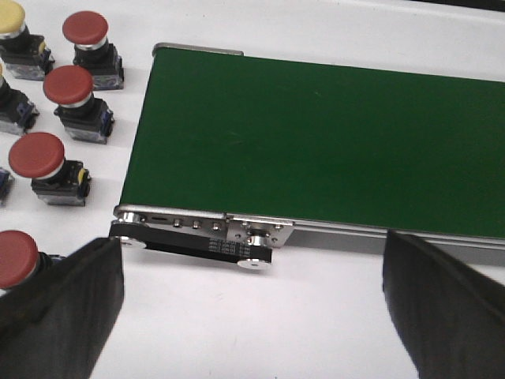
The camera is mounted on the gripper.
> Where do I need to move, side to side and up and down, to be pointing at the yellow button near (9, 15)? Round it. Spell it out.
left: twenty-one centimetres, up: eight centimetres
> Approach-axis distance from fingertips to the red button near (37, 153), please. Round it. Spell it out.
eighteen centimetres
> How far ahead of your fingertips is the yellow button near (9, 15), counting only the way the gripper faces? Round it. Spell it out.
twenty-seven centimetres
